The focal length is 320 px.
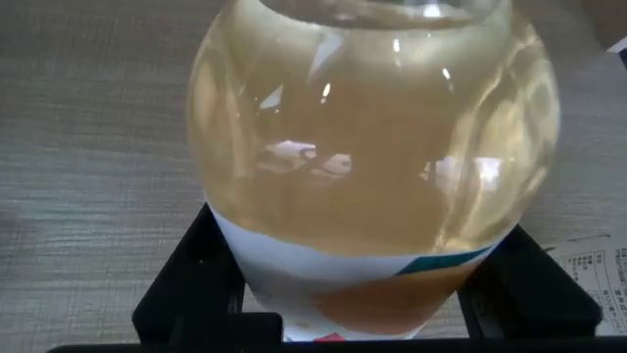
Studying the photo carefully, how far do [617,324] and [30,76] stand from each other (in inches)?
13.10

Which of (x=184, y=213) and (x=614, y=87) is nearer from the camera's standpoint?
(x=184, y=213)

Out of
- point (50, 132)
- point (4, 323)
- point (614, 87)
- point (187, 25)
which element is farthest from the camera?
point (614, 87)

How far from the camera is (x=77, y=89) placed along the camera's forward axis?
19.5 centimetres

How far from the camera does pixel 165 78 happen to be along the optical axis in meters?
0.21

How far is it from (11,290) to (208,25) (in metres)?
0.20

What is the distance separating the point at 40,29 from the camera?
0.20 m

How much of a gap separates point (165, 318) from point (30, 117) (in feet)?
0.61

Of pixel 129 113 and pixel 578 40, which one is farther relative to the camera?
pixel 578 40

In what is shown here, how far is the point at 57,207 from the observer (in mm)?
168

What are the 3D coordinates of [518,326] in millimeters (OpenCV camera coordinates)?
(42, 31, 65)

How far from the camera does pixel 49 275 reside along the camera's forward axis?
15.6 centimetres

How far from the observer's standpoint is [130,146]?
0.622 ft

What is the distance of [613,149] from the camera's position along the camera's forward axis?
280 mm

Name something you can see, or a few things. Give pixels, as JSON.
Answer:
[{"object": "bottle", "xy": [372, 147]}]

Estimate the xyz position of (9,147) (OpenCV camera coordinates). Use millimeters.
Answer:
(-167, -15, 174)

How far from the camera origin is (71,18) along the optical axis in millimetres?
211

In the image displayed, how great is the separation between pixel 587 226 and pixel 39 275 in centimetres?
35.7
